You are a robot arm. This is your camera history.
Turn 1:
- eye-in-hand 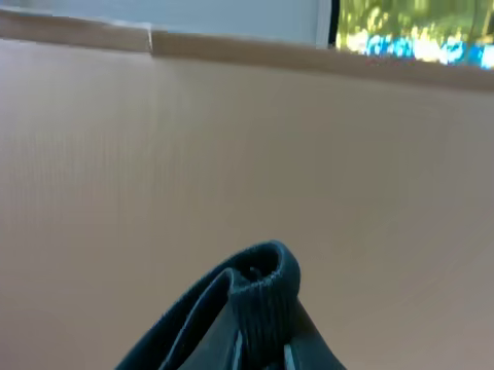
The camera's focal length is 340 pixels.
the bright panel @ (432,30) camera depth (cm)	206.0
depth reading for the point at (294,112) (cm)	41.7
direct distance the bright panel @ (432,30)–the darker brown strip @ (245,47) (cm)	220.1
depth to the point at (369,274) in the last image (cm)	46.5
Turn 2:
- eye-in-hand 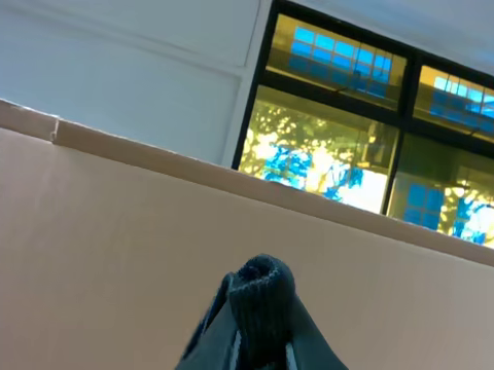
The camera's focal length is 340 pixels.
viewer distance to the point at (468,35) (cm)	229.9
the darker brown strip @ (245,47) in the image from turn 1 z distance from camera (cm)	40.3
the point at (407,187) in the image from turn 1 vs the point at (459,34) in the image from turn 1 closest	point at (407,187) in the image from turn 1
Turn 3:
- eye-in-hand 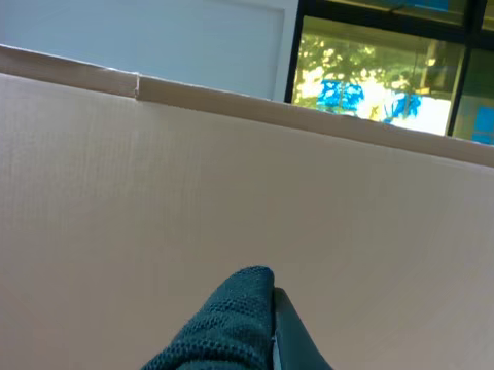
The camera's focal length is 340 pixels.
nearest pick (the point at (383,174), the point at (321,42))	point at (383,174)
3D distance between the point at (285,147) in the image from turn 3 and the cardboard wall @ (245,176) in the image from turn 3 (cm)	7.1
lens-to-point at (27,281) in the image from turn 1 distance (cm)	51.5
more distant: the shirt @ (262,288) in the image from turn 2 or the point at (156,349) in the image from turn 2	point at (156,349) in the image from turn 2
